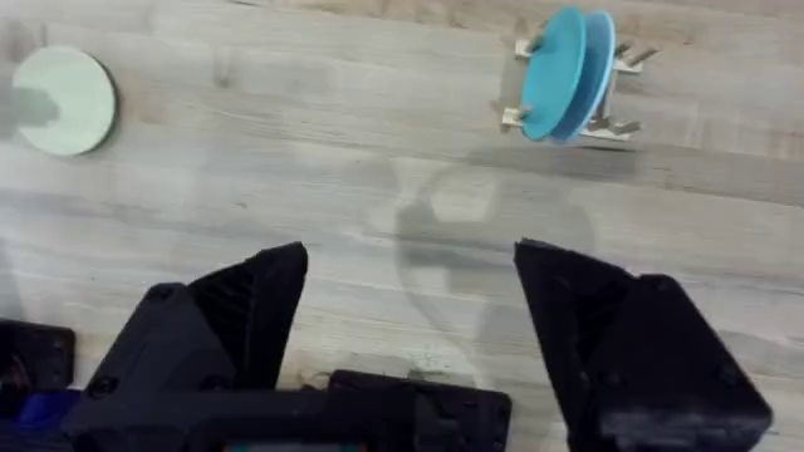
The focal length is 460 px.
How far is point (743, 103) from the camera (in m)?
0.467
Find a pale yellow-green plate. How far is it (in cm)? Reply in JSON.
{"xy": [63, 94], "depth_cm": 49.6}
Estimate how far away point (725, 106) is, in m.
0.468
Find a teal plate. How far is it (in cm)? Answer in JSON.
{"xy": [557, 58], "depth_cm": 40.1}
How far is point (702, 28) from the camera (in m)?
0.462
